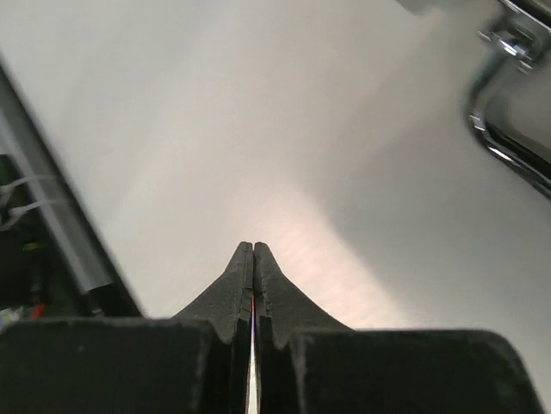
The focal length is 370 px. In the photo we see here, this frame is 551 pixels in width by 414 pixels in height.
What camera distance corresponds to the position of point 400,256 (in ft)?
0.53

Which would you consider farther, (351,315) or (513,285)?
(351,315)

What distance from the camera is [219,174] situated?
207mm

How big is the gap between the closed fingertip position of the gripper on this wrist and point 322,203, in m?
0.05

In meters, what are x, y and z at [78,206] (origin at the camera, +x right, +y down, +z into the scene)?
(-0.155, 0.000, 0.284)

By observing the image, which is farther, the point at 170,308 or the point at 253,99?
the point at 170,308

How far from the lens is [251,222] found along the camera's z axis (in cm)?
19.9

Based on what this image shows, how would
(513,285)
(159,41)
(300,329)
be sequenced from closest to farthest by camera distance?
1. (300,329)
2. (513,285)
3. (159,41)

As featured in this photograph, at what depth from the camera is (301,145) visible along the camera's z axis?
0.594ft

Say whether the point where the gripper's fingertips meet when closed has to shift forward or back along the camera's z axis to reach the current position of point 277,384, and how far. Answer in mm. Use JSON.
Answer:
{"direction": "back", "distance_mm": 98}

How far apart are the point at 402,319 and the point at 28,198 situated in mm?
290

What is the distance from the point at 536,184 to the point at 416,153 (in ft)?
0.14

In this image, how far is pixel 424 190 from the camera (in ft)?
0.51

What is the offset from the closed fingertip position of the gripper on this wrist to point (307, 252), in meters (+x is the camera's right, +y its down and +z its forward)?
(0.024, 0.005, 0.035)

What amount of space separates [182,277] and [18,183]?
7.11 inches

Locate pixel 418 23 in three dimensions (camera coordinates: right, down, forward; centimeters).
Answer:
(5.7, -7.4, 15.1)

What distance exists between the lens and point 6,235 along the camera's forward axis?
28.0cm

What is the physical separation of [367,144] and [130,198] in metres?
0.16

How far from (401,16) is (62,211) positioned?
0.26 meters

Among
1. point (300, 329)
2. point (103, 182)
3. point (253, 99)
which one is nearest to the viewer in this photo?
point (300, 329)

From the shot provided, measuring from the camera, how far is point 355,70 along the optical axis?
165 millimetres

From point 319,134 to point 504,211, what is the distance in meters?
0.08

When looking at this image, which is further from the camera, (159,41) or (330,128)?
(159,41)

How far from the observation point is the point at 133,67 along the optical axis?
235 mm

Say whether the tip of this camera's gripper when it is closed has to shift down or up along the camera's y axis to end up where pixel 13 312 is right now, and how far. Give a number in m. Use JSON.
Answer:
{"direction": "down", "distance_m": 0.074}

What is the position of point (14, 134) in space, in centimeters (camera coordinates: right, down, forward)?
(-22.8, -6.3, 31.0)

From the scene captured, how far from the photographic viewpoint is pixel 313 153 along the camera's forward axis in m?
0.18
